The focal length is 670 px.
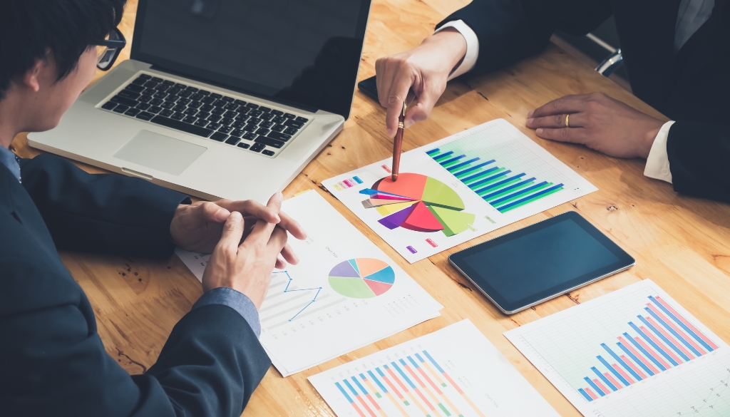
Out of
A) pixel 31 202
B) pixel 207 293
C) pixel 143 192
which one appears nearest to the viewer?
pixel 31 202

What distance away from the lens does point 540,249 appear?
112 cm

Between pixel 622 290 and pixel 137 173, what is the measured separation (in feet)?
2.80

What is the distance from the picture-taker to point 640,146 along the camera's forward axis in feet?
4.37

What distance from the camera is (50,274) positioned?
0.70 metres

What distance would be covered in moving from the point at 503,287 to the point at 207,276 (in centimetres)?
45

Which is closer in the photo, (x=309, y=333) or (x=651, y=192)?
(x=309, y=333)

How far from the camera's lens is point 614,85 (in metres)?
1.56

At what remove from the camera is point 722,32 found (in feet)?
4.45

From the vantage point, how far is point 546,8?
1.58 metres

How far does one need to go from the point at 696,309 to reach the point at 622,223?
21cm

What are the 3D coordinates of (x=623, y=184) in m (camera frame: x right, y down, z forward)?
(0.50, -0.05, 1.30)

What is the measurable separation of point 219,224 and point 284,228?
103 mm

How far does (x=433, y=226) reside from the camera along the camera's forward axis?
116 cm

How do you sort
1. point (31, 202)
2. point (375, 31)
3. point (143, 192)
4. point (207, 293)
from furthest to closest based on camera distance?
point (375, 31) > point (143, 192) > point (207, 293) > point (31, 202)

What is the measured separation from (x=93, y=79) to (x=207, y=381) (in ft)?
2.97

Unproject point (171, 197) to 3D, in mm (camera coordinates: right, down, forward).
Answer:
(-321, -18, 1117)

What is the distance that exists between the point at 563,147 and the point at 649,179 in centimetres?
18

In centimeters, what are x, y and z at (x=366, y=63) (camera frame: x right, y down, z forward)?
(0, -34, 160)

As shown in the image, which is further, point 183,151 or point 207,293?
point 183,151

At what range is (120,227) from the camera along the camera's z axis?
1.07 metres

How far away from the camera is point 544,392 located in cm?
91

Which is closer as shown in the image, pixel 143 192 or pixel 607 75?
pixel 143 192
